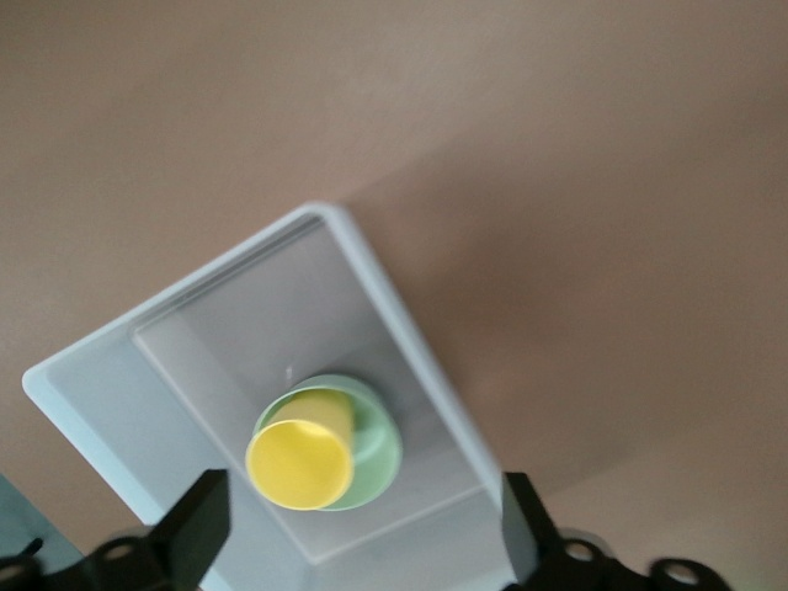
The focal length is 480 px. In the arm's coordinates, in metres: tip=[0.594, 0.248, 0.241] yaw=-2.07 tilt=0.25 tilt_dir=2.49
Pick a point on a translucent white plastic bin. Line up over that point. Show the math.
Translucent white plastic bin: pixel (86, 382)
Going straight down, the gripper lands at: (389, 324)
Offset right in the picture ≈ -0.223 m
Offset up in the picture ≈ -0.051 m
Picture right, in the arm's axes = (cos(yaw), sin(yaw)) = (cos(-2.07), sin(-2.07)) = (-0.479, -0.878)
Picture up, in the arm's axes = (-sin(yaw), cos(yaw)) = (0.878, -0.479)
Move = offset right × picture right + offset up × picture up = -0.223 × (-0.479, -0.878) + (-0.051) × (0.878, -0.479) = (0.062, 0.220) m
New position = tip + move = (0.594, 0.248) + (0.062, 0.220) = (0.656, 0.468) m
Length of the move = √(0.062² + 0.220²) = 0.229 m
Lined up before the move (within 0.02 m)? 0.229 ≥ 0.02, so no
